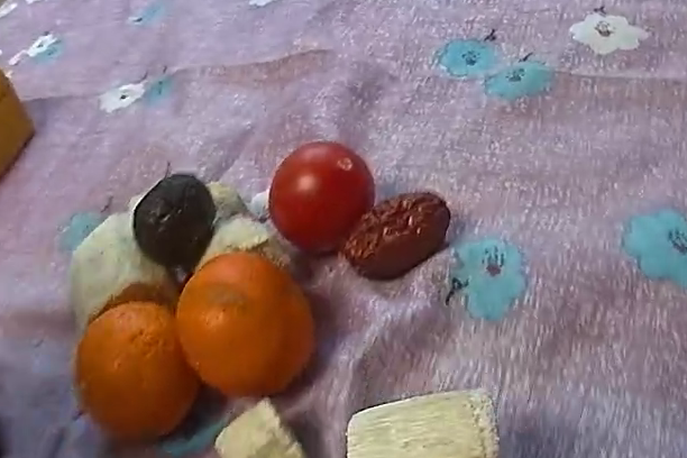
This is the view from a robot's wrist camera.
Q1. If the dark plum is towed to the right on screen, is it being pulled toward the red date?
A1. yes

Q2. If the red date were slid straight toward the dark plum, would it move left or right across the image?
A2. left

